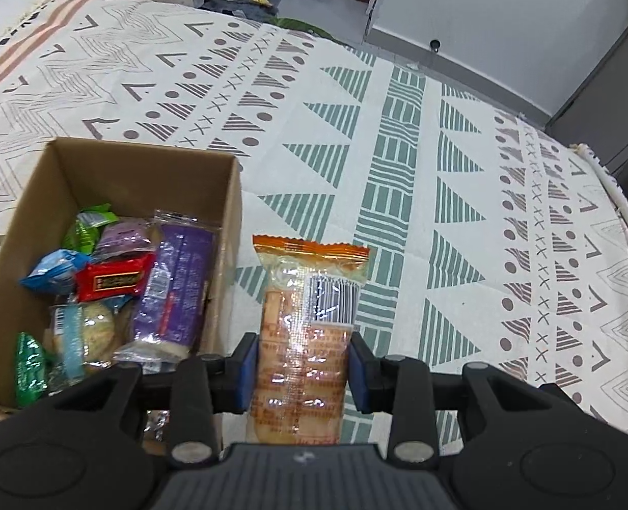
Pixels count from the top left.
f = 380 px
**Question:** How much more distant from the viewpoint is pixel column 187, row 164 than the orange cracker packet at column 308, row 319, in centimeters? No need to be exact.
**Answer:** 11

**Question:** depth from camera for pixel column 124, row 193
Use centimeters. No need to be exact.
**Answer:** 28

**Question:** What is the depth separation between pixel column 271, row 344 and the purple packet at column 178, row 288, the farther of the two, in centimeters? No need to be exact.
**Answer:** 12

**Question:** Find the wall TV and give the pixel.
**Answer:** Not found

